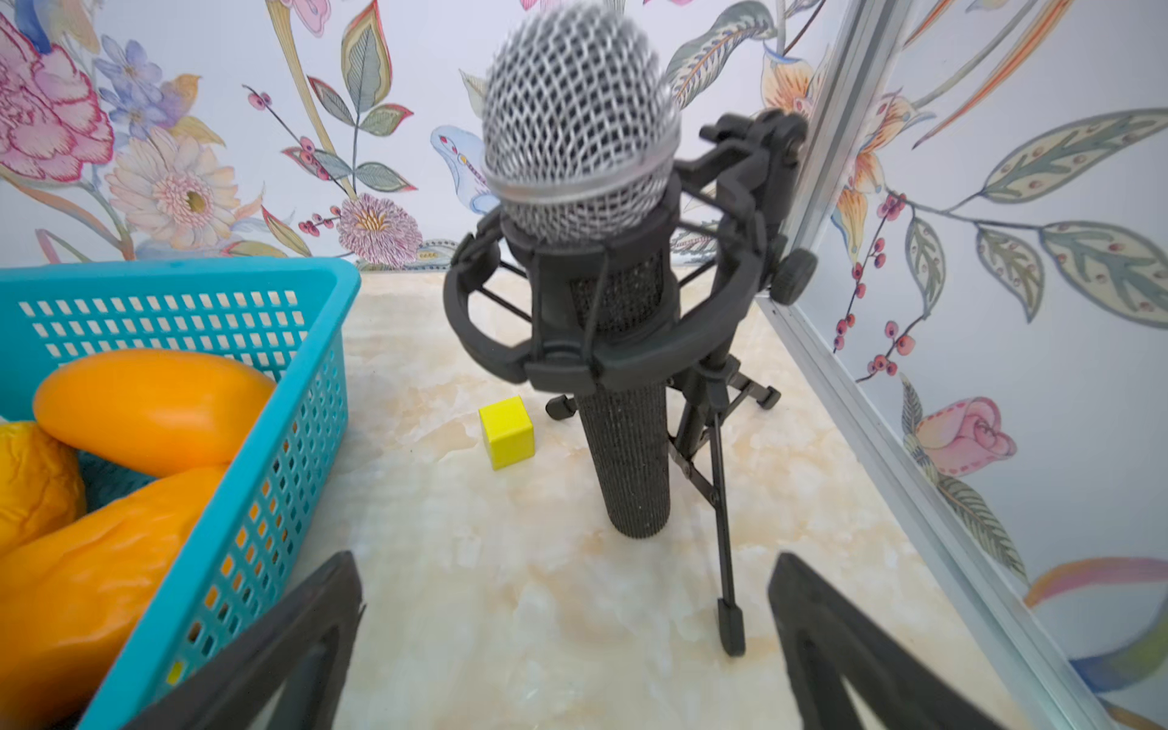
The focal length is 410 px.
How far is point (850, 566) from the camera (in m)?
0.235
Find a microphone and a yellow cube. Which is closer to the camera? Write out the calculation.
Microphone: at (578, 121), depth ≈ 9.0 cm
Yellow cube: at (506, 433), depth ≈ 25.8 cm
Depths: 9.0 < 25.8
Closer to the camera: microphone
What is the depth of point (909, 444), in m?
0.350
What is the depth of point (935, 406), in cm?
32.6
